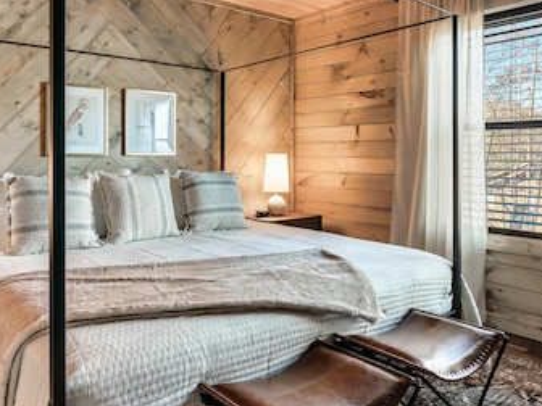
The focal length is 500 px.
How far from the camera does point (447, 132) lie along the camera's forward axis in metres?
3.35

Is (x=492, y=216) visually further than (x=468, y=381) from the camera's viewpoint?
Yes

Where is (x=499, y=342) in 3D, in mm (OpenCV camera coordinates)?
(893, 539, 2011)

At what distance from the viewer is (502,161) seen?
327 cm

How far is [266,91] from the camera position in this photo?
14.5 ft

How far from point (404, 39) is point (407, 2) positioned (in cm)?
27

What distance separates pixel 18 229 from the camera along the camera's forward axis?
8.30 ft

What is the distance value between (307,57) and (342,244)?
89.8 inches

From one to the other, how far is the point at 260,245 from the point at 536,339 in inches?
71.9

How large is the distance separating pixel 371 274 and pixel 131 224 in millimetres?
1463

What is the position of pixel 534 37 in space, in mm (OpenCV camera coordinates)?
(1659, -1045, 3062)

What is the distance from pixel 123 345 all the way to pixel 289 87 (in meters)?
3.52

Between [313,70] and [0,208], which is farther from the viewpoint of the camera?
[313,70]

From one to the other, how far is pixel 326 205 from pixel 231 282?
8.30ft

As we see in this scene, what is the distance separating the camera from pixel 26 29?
10.2 ft

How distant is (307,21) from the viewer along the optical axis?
445cm

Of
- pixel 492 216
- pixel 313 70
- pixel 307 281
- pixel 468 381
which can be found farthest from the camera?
pixel 313 70

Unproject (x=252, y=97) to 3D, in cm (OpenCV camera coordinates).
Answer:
(-16, -94, 432)

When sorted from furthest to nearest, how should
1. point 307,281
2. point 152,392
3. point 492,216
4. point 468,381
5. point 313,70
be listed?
1. point 313,70
2. point 492,216
3. point 468,381
4. point 307,281
5. point 152,392

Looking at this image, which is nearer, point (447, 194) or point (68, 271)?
point (68, 271)

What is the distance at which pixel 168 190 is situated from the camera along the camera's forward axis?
323 centimetres

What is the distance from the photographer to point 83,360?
136 centimetres

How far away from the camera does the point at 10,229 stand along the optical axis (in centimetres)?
256
